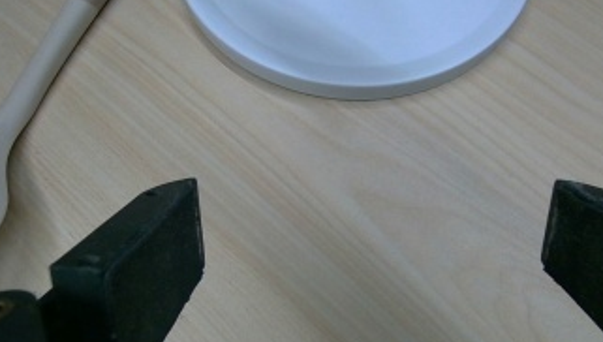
1. Which of the spot at (81, 297) and the spot at (541, 12) is at the greater distance from the camera? Reply in plain English.
The spot at (541, 12) lies farther out.
2. How far away from the viewer does the spot at (209, 160) sit, in cm? Reply in plain English.
Around 20.2 cm.
3. So how far away from us is the spot at (265, 106) in this picture, in cm? Reply in plain English.
The spot at (265, 106) sits about 21.0 cm away.
4. Find the distance between the spot at (81, 297) and the spot at (489, 158). Measure in cm. Reply in plain English.
I get 18.2 cm.
5. How far away does the spot at (434, 305) sit from the point where this was shot, in cm? Reply in plain English.
It's roughly 17.3 cm from the lens.
6. i need the depth for the spot at (357, 66)
Measure in cm. Reply in plain English.
Roughly 20.4 cm.
